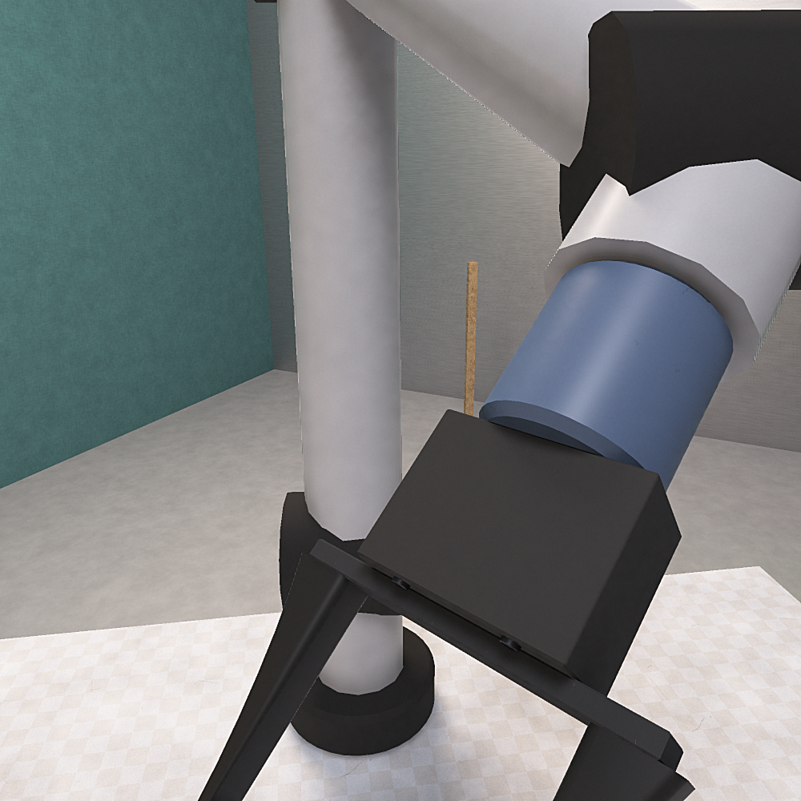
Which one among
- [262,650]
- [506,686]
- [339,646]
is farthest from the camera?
[262,650]

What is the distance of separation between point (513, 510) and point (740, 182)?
10.8cm

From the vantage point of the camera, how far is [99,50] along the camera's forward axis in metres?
2.369

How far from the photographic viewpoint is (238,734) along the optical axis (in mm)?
180

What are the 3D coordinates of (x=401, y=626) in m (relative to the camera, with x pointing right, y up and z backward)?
(0.001, -0.164, -0.494)

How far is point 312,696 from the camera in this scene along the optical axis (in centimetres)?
48.2

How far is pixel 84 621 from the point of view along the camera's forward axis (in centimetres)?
162.7

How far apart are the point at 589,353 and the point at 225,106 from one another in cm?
314.3

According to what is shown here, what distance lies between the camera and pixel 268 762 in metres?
0.472

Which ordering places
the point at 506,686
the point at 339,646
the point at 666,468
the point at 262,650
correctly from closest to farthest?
1. the point at 666,468
2. the point at 339,646
3. the point at 506,686
4. the point at 262,650

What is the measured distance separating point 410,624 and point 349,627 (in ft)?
0.517

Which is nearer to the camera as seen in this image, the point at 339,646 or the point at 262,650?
the point at 339,646

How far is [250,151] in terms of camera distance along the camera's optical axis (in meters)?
3.123

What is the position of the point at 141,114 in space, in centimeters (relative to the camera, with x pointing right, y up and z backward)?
(-97.1, 107.3, -256.2)

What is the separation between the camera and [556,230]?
265.2 centimetres

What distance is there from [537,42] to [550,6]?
0.012 metres

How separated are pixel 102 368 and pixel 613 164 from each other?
2.652 metres

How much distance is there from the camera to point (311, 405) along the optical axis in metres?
0.425

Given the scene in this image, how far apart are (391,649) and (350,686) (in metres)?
0.038

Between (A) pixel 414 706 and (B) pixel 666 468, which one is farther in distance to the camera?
(A) pixel 414 706

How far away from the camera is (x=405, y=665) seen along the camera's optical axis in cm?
51.1

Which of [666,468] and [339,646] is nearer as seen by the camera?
[666,468]

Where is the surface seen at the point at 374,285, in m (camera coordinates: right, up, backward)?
(-0.015, 0.067, -0.400)
